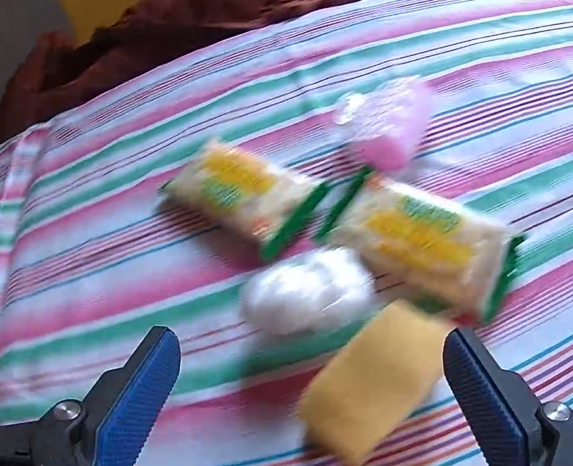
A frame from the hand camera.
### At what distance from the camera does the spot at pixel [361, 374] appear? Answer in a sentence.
It's roughly 13.9 cm from the lens.

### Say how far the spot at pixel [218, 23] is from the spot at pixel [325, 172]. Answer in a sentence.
That's roughly 31.2 cm.

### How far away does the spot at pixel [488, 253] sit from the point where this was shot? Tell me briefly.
About 18.6 cm.

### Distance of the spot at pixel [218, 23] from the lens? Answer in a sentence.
Its depth is about 44.5 cm.

